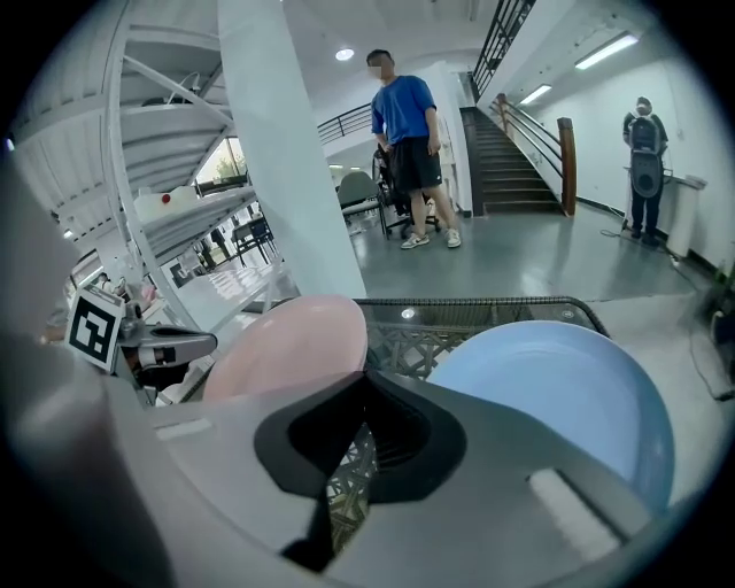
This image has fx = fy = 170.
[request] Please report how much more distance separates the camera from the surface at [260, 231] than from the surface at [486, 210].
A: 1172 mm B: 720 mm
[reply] B
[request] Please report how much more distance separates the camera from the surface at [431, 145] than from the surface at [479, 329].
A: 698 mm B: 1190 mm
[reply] A
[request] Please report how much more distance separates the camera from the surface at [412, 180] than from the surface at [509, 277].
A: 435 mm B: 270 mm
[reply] B
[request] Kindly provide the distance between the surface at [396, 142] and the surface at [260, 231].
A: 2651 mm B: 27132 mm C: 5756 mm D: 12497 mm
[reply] A
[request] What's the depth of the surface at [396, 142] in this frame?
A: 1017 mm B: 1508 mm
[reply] A
